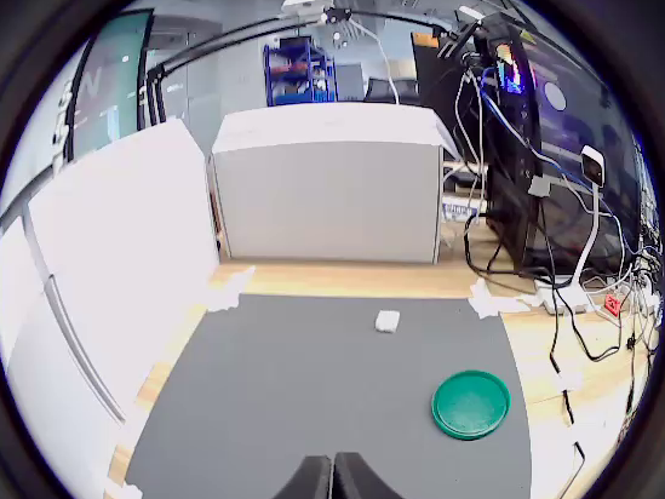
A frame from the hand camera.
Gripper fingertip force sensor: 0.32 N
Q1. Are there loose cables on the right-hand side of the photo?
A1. Yes, several

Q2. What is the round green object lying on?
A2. A dark grey mat

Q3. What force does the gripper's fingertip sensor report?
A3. 0.32 N

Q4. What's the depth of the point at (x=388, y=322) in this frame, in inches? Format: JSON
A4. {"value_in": 15.4}

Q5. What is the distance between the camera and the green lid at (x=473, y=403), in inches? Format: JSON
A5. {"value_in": 10.7}

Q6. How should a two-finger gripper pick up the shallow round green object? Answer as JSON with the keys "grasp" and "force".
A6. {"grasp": "pinch the raised rim", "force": "gentle"}

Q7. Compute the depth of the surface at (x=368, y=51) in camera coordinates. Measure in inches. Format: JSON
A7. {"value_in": 186.7}

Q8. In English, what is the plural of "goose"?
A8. Geese

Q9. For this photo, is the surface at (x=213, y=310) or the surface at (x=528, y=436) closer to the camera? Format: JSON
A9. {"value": "surface at (x=528, y=436)"}

